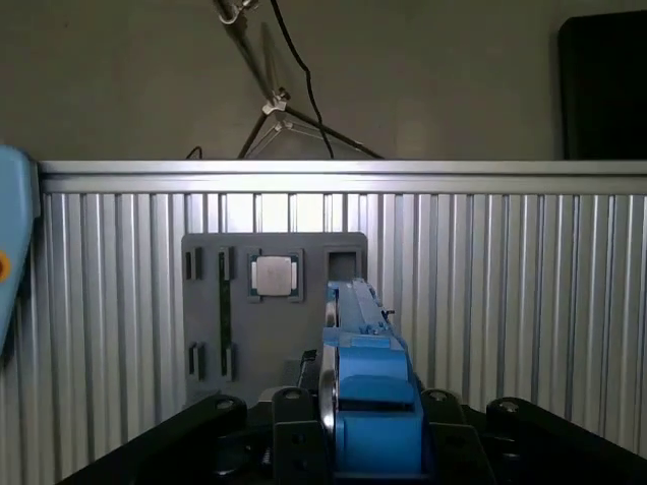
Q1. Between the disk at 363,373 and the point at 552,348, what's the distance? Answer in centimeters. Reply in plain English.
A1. As the crow flies, the disk at 363,373 to the point at 552,348 is 43.2 centimeters.

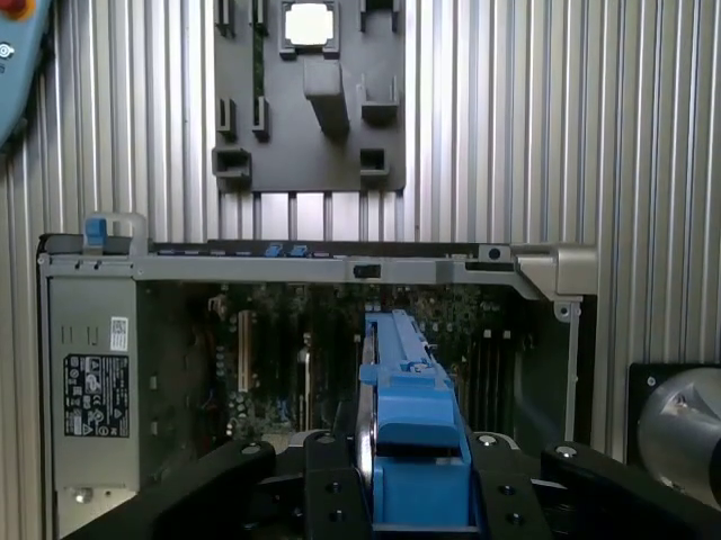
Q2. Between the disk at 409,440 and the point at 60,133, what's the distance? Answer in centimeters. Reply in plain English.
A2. As the crow flies, the disk at 409,440 to the point at 60,133 is 55.0 centimeters.

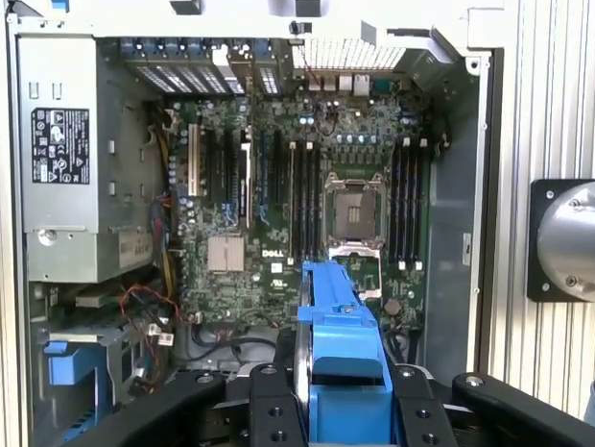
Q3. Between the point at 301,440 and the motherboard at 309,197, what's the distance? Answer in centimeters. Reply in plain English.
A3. As the crow flies, the point at 301,440 to the motherboard at 309,197 is 39.8 centimeters.

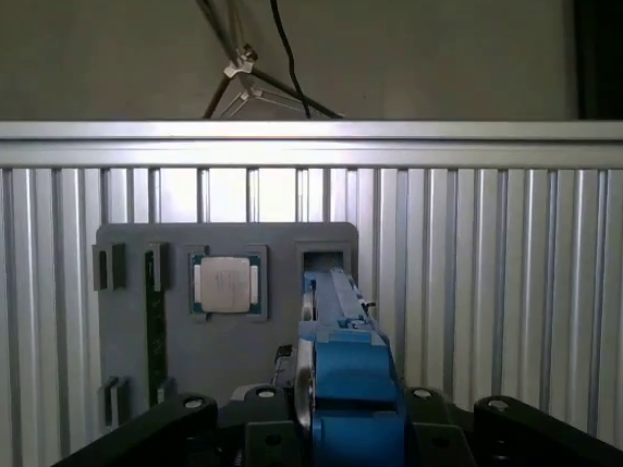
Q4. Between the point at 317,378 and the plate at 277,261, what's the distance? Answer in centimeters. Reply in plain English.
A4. As the crow flies, the point at 317,378 to the plate at 277,261 is 22.6 centimeters.

